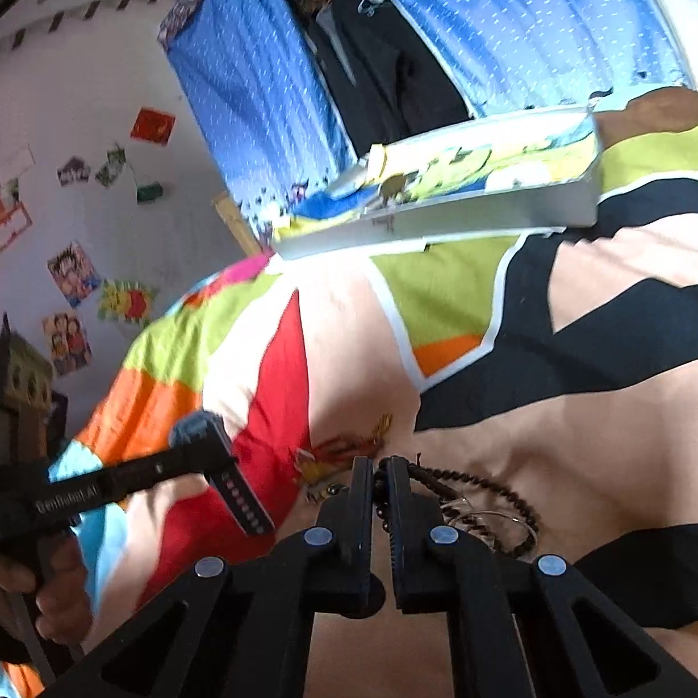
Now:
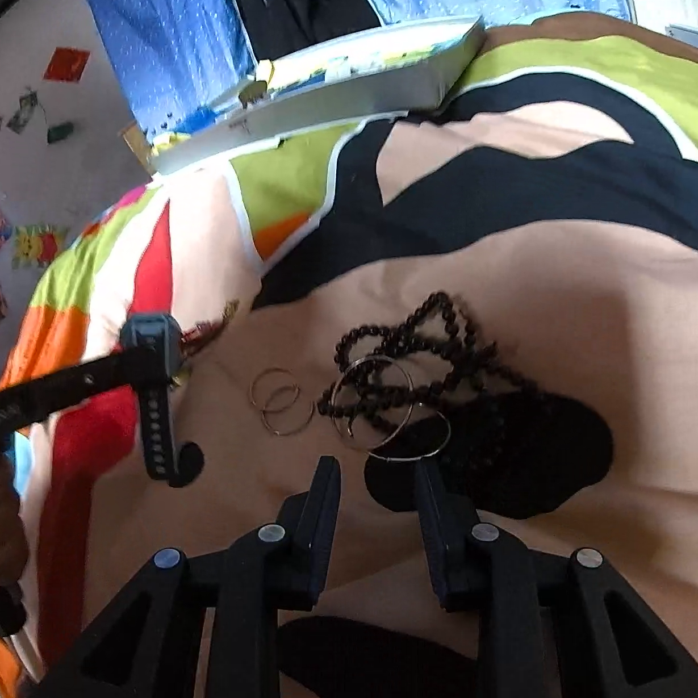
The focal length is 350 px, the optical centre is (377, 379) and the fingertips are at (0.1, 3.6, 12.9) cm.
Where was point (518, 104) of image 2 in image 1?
[653, 217]
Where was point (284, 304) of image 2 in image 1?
[452, 429]
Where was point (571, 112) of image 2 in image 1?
out of view
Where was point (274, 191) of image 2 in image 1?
[431, 303]
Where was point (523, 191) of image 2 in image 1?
[687, 327]
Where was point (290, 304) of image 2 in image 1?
[459, 429]
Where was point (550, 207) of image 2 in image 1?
out of view
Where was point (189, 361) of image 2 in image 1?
[338, 476]
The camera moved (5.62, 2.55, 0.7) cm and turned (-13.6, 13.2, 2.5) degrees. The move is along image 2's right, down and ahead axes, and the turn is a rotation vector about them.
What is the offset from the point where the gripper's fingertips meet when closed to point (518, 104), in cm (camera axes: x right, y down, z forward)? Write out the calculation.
In image 1: (653, 217)
Lens distortion: too large to triangulate
Estimated depth ~ 17.8 cm
Right of the camera ~ 10.2 cm
Down from the camera ~ -19.8 cm
Offset = (right, down, depth) - fingertips = (10.2, -19.8, 17.8) - (0.1, 3.6, 12.9) = (10.1, -23.4, 4.9) cm
Between the fingers? no
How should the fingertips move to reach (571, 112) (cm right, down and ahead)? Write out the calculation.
In image 1: out of view, so can't triangulate
Estimated depth ~ 15.4 cm
Right of the camera ~ 12.9 cm
Down from the camera ~ -17.8 cm
Offset = (right, down, depth) - fingertips = (12.9, -17.8, 15.4) - (0.1, 3.6, 12.9) = (12.8, -21.4, 2.5) cm
Between the fingers? no
